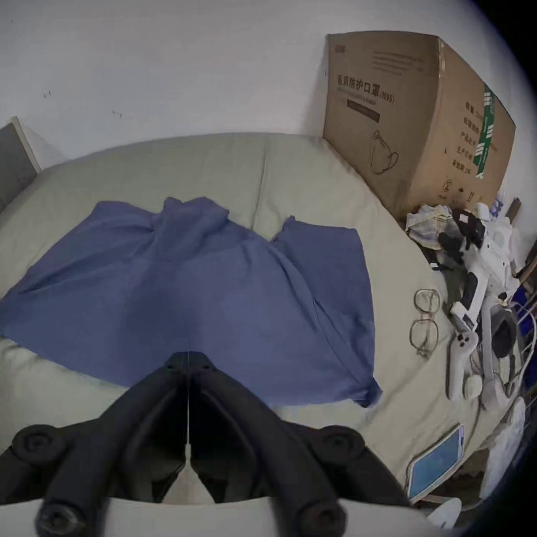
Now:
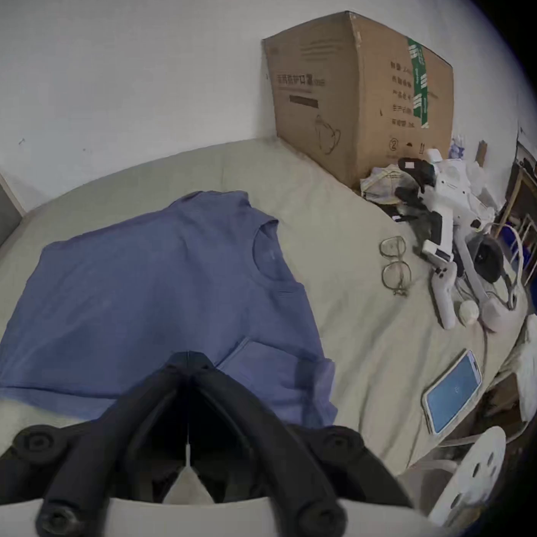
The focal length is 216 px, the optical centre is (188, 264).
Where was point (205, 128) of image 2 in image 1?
[250, 113]
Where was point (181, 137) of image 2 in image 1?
[221, 117]
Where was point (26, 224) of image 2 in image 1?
[40, 183]
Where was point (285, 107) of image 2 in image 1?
[339, 110]
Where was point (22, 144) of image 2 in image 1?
[48, 98]
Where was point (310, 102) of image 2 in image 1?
[371, 113]
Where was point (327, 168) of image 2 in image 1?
[373, 188]
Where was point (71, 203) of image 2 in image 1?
[91, 168]
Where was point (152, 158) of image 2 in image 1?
[186, 134]
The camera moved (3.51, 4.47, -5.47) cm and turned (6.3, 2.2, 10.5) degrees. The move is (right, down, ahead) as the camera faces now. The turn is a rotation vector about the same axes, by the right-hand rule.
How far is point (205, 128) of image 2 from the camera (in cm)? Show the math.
Match in image 1: (250, 113)
Lens distortion: too large to triangulate
Depth by eye ≈ 87.5 cm
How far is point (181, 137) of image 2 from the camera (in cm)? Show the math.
Match in image 1: (221, 117)
Lens distortion: too large to triangulate
Depth by eye ≈ 90.2 cm
